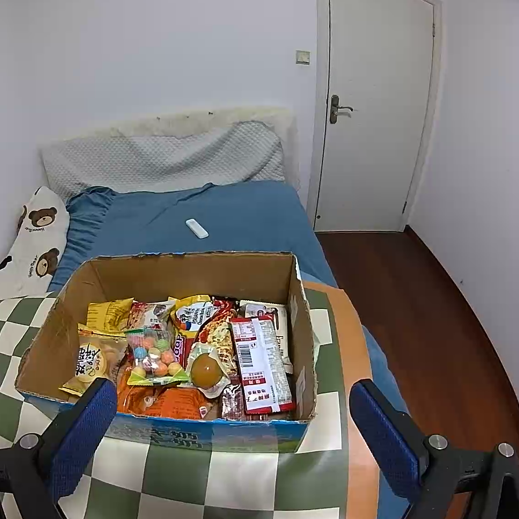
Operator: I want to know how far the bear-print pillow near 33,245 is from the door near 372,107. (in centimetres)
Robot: Between the bear-print pillow near 33,245 and the door near 372,107, the distance is 199.2 centimetres.
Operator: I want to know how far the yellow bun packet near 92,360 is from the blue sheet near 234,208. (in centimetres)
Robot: Between the yellow bun packet near 92,360 and the blue sheet near 234,208, the distance is 112.7 centimetres.
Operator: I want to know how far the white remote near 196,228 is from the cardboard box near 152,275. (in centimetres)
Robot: Between the white remote near 196,228 and the cardboard box near 152,275, the distance is 84.9 centimetres.
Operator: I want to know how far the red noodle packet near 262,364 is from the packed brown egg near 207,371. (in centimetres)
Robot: Between the red noodle packet near 262,364 and the packed brown egg near 207,371, the distance is 6.6 centimetres.
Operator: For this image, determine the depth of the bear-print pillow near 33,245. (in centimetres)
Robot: Measured from the camera, the bear-print pillow near 33,245 is 106.3 centimetres away.
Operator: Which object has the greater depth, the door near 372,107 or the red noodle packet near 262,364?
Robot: When the door near 372,107 and the red noodle packet near 262,364 are compared by camera distance, the farther is the door.
